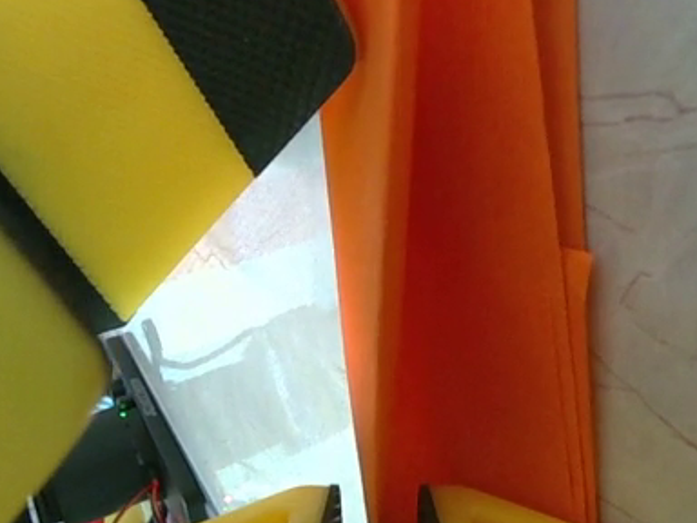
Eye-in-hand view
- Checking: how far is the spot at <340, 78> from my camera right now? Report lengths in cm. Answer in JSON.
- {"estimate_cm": 7.7}
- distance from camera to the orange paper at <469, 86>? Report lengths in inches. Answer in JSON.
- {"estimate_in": 2.9}
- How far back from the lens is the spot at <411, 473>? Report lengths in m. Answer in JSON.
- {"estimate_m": 0.101}
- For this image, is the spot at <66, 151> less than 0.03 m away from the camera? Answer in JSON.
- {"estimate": false}
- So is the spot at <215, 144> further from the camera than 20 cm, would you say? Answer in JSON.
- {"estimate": false}
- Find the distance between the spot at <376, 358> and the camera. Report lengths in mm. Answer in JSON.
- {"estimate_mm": 95}
